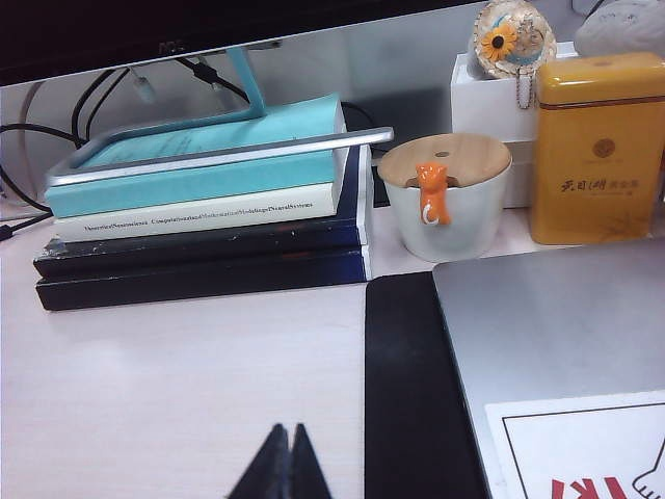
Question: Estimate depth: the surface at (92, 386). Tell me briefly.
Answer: I'd say 33.6 centimetres.

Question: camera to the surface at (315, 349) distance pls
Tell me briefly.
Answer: Roughly 33.2 centimetres.

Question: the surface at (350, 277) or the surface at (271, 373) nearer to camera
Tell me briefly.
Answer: That would be the surface at (271, 373).

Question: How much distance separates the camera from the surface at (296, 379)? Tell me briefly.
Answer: That's 31.1 centimetres.

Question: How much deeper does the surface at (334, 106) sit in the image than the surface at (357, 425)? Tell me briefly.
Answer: Estimated 22.7 centimetres.

